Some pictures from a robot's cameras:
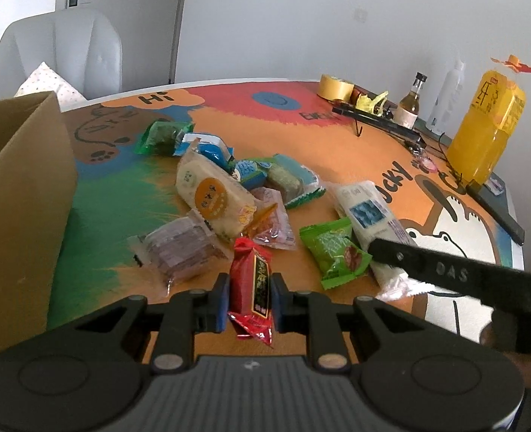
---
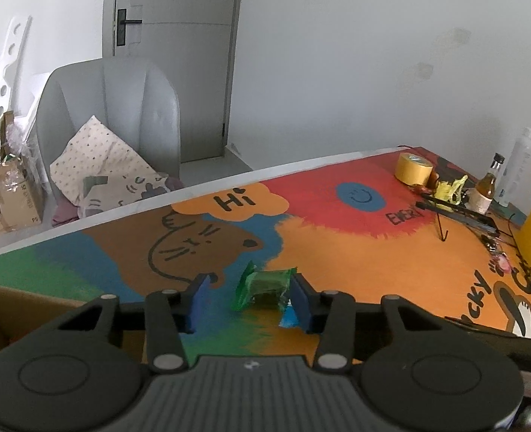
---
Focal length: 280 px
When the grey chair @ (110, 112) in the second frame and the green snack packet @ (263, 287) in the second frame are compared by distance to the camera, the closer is the green snack packet.
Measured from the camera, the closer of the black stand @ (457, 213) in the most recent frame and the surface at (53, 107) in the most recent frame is the black stand @ (457, 213) in the most recent frame.
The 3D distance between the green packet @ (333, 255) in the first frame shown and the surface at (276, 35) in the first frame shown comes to 1.23 meters.
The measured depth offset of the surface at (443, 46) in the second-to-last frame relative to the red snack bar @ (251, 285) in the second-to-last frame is 0.50 meters.
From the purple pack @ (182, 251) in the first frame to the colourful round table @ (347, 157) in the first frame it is 0.29 meters.
